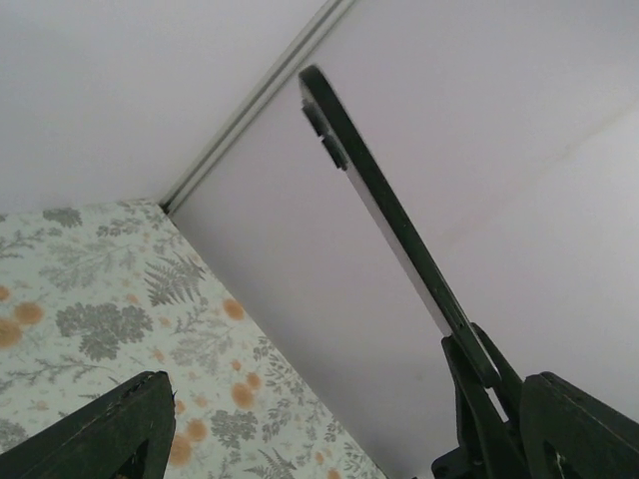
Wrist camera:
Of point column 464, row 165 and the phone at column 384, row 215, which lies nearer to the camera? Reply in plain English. the phone at column 384, row 215
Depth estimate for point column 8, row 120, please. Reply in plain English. Depth: 478 millimetres.
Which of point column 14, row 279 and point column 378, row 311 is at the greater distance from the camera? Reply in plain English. Point column 378, row 311 sits farther back.
